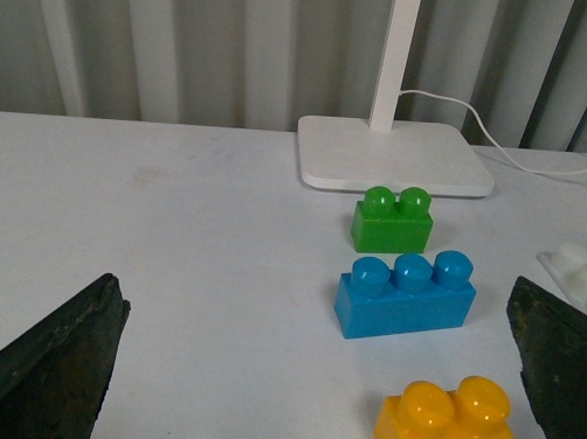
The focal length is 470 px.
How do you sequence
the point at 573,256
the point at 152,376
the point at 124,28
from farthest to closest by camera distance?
the point at 124,28 > the point at 573,256 > the point at 152,376

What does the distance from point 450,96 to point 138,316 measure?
0.502 m

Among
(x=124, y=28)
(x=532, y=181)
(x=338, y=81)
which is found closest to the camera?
(x=532, y=181)

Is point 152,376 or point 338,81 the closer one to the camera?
point 152,376

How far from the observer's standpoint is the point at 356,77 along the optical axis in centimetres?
67.1

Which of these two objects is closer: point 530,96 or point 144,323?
point 144,323

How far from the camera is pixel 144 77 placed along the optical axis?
646 millimetres

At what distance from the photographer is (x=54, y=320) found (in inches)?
3.07

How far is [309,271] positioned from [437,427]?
0.186m

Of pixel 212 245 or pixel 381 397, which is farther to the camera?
pixel 212 245

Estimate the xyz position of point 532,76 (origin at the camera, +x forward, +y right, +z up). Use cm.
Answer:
(62.2, 31.4, 18.9)

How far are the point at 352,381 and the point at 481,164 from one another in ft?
1.122

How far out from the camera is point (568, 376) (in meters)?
0.085

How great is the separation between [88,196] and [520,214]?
0.458 meters

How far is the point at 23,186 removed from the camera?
479mm

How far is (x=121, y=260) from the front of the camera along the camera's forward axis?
399 mm

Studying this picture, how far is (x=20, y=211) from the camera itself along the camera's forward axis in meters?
0.443

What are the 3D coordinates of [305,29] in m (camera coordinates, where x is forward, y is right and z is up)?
(0.614, 0.016, 0.253)

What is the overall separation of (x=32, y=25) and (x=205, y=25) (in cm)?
24.4

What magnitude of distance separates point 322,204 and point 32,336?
42.7cm

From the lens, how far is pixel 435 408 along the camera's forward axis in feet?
0.793

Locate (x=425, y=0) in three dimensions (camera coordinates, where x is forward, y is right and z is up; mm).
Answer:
(603, 170, 284)

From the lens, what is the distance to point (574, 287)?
403 millimetres
